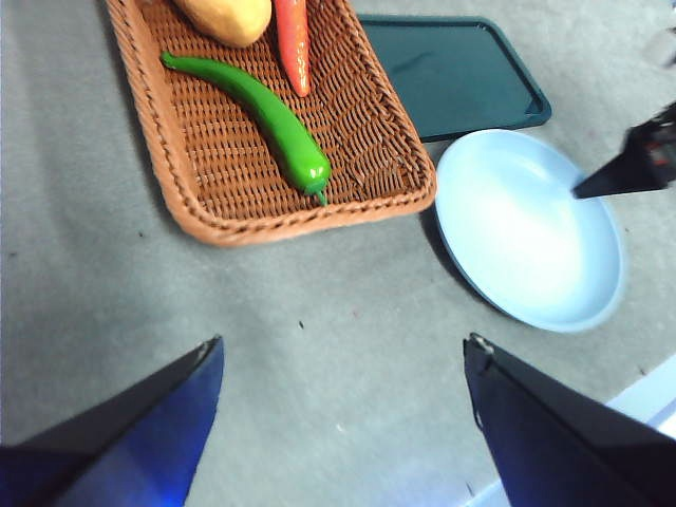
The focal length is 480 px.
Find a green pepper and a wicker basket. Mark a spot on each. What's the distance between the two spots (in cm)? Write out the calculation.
Green pepper: at (259, 117), depth ≈ 36.3 cm
Wicker basket: at (153, 148), depth ≈ 28.5 cm
Offset in the image plane ≈ 6.3 cm
Depth offset = 36.3 − 28.5 = 7.8 cm
Distance = √(offset in the image plane² + depth offset²) = √(6.3² + 7.8²) = 10.0 cm
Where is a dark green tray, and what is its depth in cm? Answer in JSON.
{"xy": [454, 74], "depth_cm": 52.5}
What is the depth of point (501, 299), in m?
0.402
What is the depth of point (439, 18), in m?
0.561
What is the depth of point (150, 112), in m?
0.294
